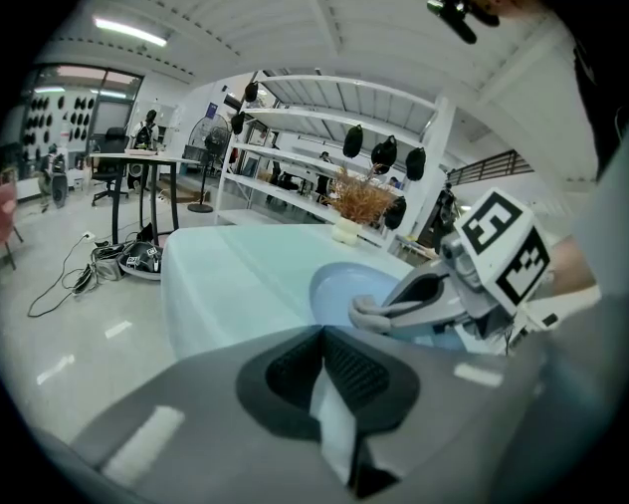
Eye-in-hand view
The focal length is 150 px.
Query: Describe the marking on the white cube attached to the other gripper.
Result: Its faces carry black square markers with blocky white patterns inside.
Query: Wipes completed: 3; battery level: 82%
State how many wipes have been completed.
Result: 3 wipes have been completed.
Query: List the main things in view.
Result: Grippers, table, blue dish, dried plant, shelves, standing fan, cables
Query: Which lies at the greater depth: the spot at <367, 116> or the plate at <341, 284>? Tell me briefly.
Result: I think the spot at <367, 116>.
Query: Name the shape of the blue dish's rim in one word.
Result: Round
